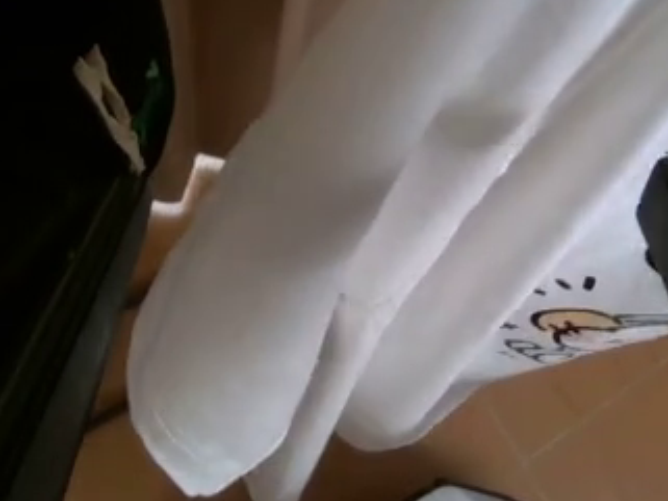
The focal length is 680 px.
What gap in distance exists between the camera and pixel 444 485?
1.020m

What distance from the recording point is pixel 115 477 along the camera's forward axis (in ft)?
3.865

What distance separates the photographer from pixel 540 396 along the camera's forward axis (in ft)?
4.401

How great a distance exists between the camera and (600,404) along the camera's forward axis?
4.444 ft

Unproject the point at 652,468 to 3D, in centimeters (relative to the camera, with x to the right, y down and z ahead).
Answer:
(62.4, 42.7, 132.1)

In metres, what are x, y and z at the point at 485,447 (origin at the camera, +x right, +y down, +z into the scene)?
(0.290, 0.374, 1.291)

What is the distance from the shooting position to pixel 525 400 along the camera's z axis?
1332 millimetres

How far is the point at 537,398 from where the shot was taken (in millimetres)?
1340

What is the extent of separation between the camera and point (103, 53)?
400 mm

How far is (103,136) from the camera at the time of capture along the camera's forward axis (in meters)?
0.427

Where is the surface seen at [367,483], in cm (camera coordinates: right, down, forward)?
(6.2, 42.0, 123.7)

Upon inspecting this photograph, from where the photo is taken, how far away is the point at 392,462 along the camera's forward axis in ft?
4.076
